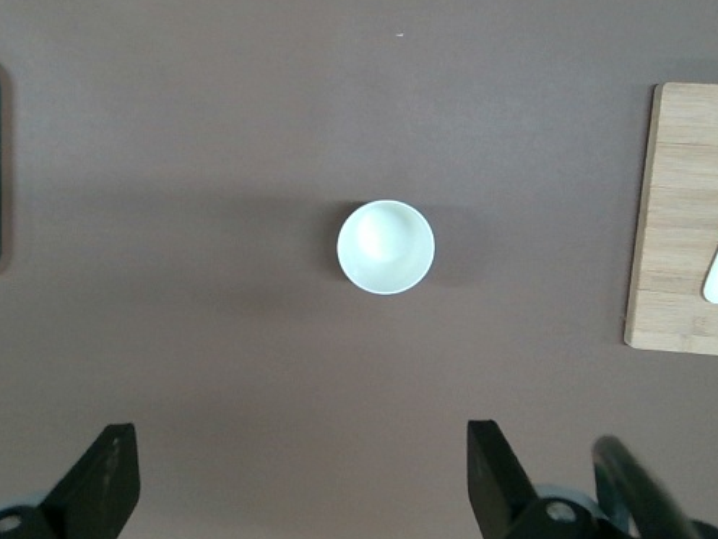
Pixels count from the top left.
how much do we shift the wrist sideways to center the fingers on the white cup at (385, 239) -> 5.7 cm right
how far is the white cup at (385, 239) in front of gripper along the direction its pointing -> approx. 35.8 cm
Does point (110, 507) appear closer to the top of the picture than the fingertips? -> no
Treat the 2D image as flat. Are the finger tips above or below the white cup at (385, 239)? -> below
